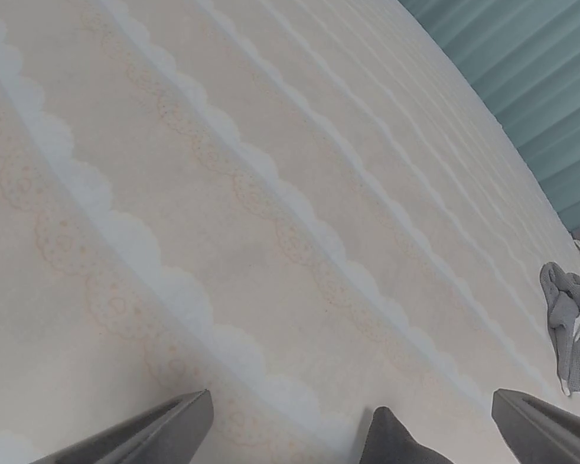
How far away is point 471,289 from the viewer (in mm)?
225

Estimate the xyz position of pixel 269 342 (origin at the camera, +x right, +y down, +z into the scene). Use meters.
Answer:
(-0.009, 0.044, 0.120)

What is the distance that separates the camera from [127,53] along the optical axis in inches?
5.83

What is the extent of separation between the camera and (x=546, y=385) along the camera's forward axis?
0.235 m

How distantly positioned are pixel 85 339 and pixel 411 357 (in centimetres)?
15.4

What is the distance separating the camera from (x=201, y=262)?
12.2cm

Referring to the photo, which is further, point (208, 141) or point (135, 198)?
point (208, 141)

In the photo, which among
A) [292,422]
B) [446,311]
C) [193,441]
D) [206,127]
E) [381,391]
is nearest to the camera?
[193,441]

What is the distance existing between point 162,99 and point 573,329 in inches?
19.38

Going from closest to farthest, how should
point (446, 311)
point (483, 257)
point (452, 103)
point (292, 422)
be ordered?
point (292, 422)
point (446, 311)
point (483, 257)
point (452, 103)

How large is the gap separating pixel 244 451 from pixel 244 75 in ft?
0.668

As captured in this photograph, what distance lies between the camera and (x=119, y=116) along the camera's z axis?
131 millimetres

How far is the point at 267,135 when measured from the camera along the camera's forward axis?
17.7 centimetres

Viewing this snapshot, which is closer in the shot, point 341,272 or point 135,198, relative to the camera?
point 135,198

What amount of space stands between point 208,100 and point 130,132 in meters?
0.051

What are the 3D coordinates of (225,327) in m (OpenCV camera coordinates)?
(-0.025, 0.036, 0.115)

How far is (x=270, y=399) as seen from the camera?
10.9cm

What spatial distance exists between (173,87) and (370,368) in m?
0.177

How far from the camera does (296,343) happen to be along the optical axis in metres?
0.126

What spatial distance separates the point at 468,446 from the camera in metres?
0.142

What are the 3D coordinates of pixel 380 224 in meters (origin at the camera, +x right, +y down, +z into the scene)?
(0.058, -0.005, 0.194)

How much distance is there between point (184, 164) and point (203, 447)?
114 mm

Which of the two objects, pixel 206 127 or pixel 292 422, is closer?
pixel 292 422
